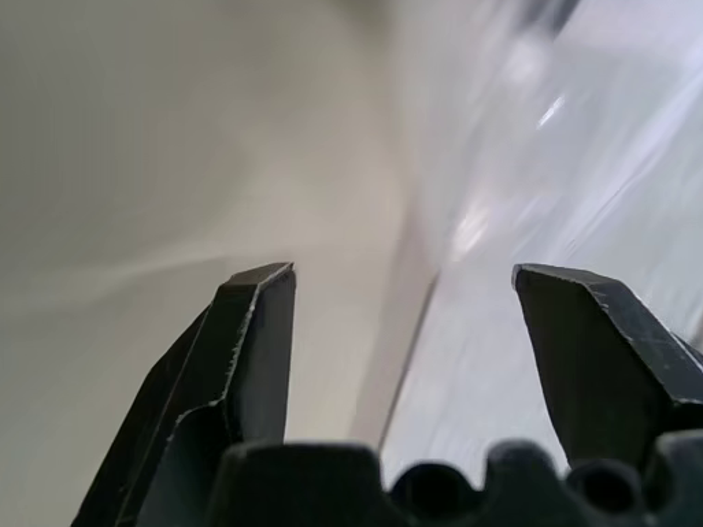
In this image, which is closer: the spot at (628,388) or the spot at (281,271)?
The spot at (628,388)

Is the spot at (639,407) less than 3cm from the camera? Write 1 for yes and 0 for no.
0

camera to the spot at (193,435) distance pls
A rough figure will do.
6cm

From the camera, how far is the spot at (565,414)? A rough figure will do.
9cm

Need depth of the spot at (195,344) from the camera. A rough figure will do.
7cm

Depth to the spot at (570,437), please. A rough figure will do.
8cm

The spot at (639,407) and the spot at (570,437): distance? A rough figure will do.
2cm

